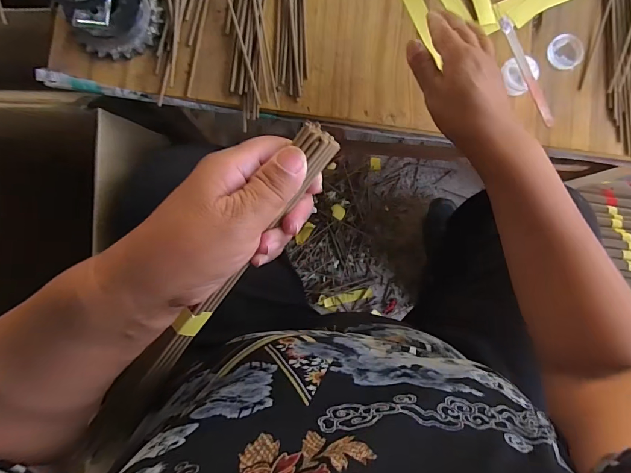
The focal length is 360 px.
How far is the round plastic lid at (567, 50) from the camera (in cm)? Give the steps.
Opposite edges: (546, 52), (584, 52)
Actual size ≈ 4.3 cm
Apparent size = 584 − 546 = 38 px
Distance = focal length × actual size ÷ apparent size = 360 × 4.3 ÷ 38 = 40.7 cm
